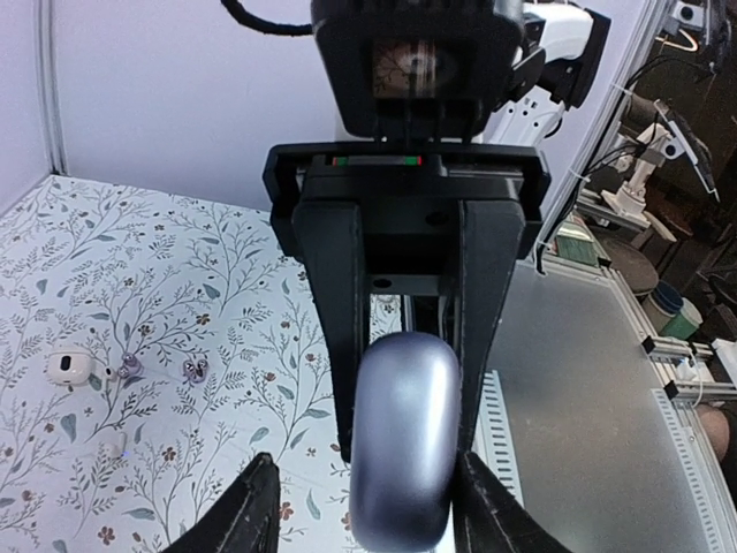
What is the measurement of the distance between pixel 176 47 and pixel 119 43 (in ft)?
0.39

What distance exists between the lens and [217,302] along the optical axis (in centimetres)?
48.3

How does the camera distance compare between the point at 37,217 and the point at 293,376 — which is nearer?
the point at 293,376

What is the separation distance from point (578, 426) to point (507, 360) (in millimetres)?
144

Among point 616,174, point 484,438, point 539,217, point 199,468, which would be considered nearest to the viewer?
point 539,217

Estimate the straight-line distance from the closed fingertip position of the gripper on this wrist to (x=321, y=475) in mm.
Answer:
297

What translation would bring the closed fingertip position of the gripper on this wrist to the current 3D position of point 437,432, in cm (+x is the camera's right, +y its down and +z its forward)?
(1.7, -1.4, -0.7)

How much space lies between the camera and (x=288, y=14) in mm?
494

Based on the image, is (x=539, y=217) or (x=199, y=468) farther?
(x=199, y=468)

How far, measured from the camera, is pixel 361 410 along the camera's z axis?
0.09 metres

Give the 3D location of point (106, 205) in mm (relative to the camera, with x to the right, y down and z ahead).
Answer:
(-444, -113, 570)

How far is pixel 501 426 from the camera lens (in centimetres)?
43.6

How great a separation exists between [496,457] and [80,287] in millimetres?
570

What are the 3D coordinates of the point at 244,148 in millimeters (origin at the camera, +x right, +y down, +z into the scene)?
(-208, -213, 637)

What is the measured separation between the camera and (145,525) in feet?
0.85

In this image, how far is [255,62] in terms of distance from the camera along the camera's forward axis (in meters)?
0.55

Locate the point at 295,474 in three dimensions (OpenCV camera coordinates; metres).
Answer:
(-0.067, 0.196, 0.342)

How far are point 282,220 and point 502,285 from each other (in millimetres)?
82

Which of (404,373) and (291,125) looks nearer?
(404,373)

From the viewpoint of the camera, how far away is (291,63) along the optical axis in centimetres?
54.6

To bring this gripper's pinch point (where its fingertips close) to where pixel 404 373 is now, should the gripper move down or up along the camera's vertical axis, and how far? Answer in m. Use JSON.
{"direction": "up", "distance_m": 0.027}

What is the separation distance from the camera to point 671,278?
2462mm

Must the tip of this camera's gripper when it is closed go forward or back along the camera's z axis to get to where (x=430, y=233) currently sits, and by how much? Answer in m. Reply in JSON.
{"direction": "forward", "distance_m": 0.040}

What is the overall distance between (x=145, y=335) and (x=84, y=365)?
88mm

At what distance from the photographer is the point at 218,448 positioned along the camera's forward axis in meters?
0.34

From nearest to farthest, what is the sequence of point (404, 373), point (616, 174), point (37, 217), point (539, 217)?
point (404, 373), point (539, 217), point (37, 217), point (616, 174)

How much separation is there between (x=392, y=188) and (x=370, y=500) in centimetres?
8.8
